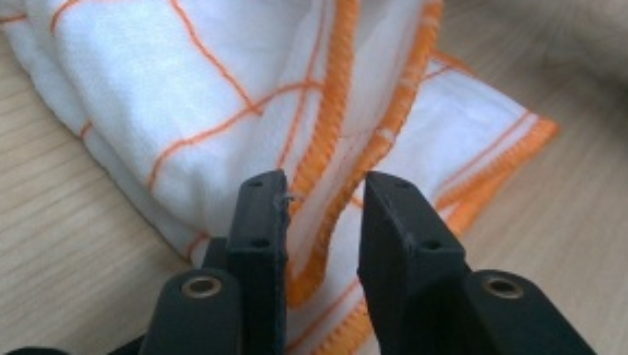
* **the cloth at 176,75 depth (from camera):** 12.0 centimetres
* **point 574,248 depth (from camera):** 17.3 centimetres
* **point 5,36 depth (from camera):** 13.9 centimetres
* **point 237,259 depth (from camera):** 7.1 centimetres
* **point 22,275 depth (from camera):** 10.3 centimetres
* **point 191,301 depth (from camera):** 6.4 centimetres
